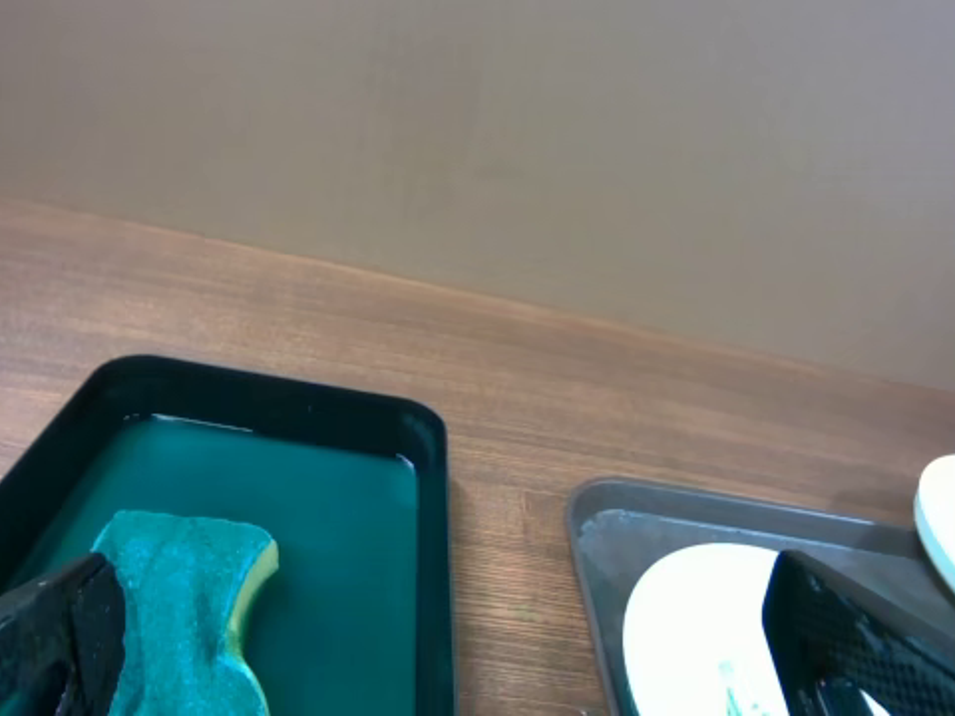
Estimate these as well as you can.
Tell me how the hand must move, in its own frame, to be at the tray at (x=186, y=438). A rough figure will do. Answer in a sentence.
Move 14 centimetres to the left, 12 centimetres down and 23 centimetres forward.
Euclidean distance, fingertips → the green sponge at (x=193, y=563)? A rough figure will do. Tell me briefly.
Something like 19 centimetres.
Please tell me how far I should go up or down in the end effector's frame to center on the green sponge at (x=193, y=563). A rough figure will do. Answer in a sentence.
The gripper should go 11 centimetres down.
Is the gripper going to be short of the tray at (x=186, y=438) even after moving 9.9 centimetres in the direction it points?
yes
